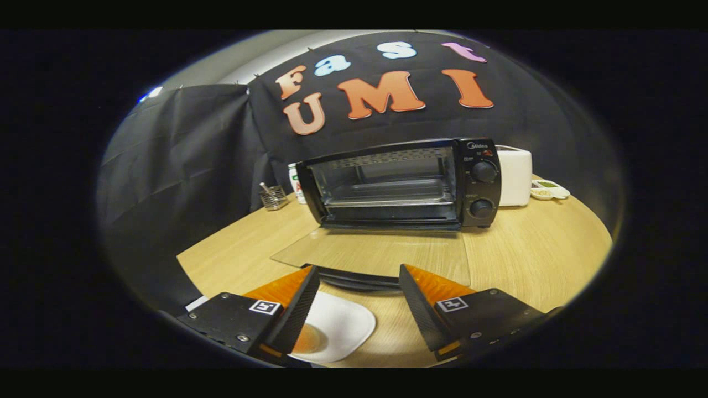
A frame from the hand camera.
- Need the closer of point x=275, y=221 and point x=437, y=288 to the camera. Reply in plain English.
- Comparing point x=275, y=221 and point x=437, y=288, the smaller distance from the camera belongs to point x=437, y=288.
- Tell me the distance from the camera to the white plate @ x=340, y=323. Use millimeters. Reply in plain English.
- The white plate @ x=340, y=323 is at a depth of 158 millimetres.
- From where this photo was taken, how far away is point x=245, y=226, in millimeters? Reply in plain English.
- The distance from the camera to point x=245, y=226 comes out to 551 millimetres.
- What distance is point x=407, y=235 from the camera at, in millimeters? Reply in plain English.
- From where the picture was taken, point x=407, y=235 is about 311 millimetres away.
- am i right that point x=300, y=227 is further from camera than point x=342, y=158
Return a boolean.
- true
